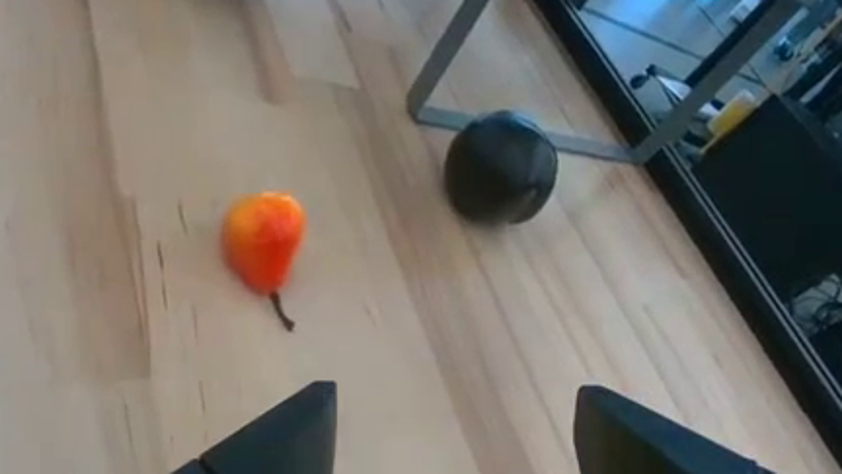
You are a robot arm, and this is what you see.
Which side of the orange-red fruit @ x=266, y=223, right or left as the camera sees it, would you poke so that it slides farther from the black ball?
right
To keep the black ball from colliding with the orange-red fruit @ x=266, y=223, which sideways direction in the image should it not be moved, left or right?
left
